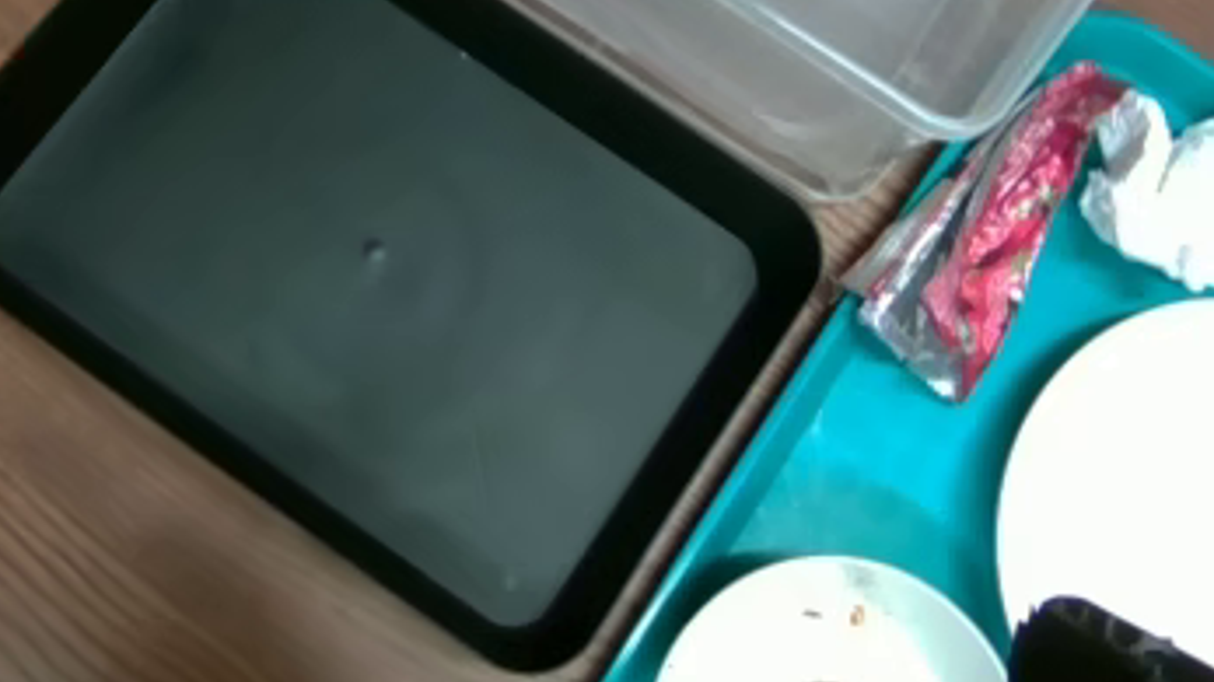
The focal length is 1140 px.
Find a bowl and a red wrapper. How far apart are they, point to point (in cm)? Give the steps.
Bowl: at (827, 620), depth ≈ 38.4 cm
Red wrapper: at (942, 274), depth ≈ 40.2 cm
Offset across the image ≈ 12.6 cm
Depth offset = 40.2 − 38.4 = 1.8 cm
Distance = √(offset across the image² + depth offset²) = √(12.6² + 1.8²) = 12.7 cm
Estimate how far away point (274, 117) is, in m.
0.423
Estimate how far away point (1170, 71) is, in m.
0.441
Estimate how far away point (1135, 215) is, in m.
0.407
